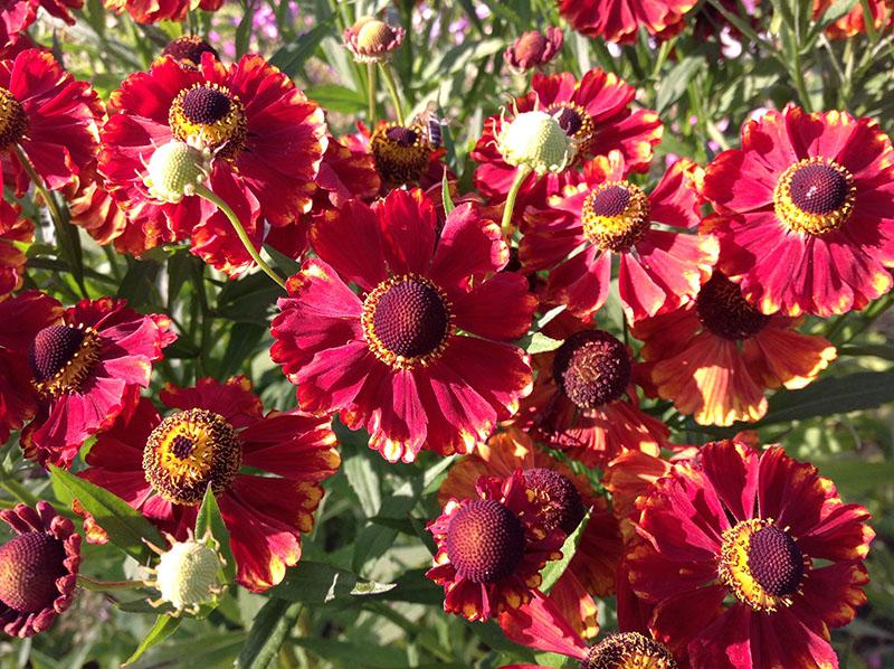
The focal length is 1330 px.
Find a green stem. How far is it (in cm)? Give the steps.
Pixel: (56, 220)
Opposite edges: (17, 144), (88, 297)
Size in the image = √((88 - 17)² + (297 - 144)²) = 169 px
Actual size ≈ 4.0 cm
Depth = focal length · actual size / size in the image = 1330 · 4.0 / 169 = 31.5 cm
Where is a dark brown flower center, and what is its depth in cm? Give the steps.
Pixel: (191, 455)
Opposite edges: (146, 480), (235, 431)
Size in the image = √((235 - 146)² + (480 - 431)²) = 102 px
Actual size ≈ 2.2 cm
Depth = focal length · actual size / size in the image = 1330 · 2.2 / 102 = 28.7 cm
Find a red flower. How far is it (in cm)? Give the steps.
Pixel: (407, 326)
Opposite edges: (326, 211), (485, 437)
Size in the image = √((485 - 326)² + (437 - 211)²) = 276 px
Actual size ≈ 5.9 cm
Depth = focal length · actual size / size in the image = 1330 · 5.9 / 276 = 28.4 cm
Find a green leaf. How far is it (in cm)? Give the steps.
Pixel: (324, 584)
Opposite edges: (274, 587), (396, 585)
Size in the image = √((396 - 274)² + (587 - 585)²) = 122 px
Actual size ≈ 2.7 cm
Depth = focal length · actual size / size in the image = 1330 · 2.7 / 122 = 29.4 cm
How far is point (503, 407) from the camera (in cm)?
28.6
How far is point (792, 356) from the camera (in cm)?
31.7
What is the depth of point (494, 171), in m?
0.33
